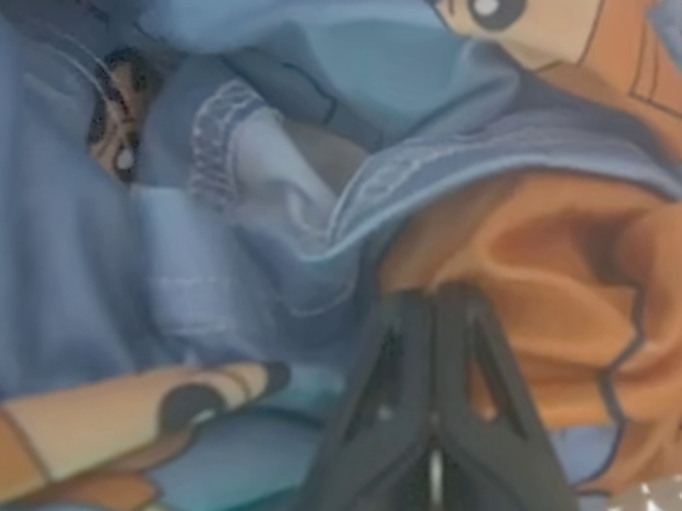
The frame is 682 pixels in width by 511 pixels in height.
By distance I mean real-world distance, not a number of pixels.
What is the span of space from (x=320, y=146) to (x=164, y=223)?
0.068 ft

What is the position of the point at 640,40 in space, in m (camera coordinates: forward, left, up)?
(0.094, -0.035, 0.025)

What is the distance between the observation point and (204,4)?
0.352 ft

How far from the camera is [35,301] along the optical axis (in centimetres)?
9.5

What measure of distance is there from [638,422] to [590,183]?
0.087 feet

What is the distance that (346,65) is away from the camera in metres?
0.101

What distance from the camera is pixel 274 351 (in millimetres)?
97

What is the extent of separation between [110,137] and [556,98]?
0.060 m

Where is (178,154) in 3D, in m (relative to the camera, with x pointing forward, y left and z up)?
(0.110, 0.021, 0.013)

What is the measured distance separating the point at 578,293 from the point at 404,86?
0.032 metres

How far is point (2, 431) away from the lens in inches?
3.28

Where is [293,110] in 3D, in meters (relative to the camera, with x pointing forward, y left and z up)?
(0.109, 0.006, 0.019)

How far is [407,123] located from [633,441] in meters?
0.045

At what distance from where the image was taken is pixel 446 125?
0.323ft

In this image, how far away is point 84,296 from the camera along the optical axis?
3.77 inches

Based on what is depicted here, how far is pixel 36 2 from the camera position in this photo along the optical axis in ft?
0.380

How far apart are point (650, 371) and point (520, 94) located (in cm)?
3.5

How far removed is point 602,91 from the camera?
3.72 inches
